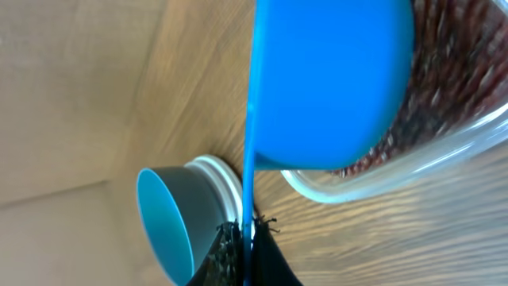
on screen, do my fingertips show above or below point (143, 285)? The fingertips appear above point (143, 285) in the photo.
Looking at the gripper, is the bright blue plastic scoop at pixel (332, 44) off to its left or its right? Going by the photo, right.
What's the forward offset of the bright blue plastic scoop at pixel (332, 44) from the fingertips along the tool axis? Looks like 0.010m.
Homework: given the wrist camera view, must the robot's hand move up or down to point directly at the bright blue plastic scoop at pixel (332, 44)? Shift up.
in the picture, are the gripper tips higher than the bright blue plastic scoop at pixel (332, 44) No.
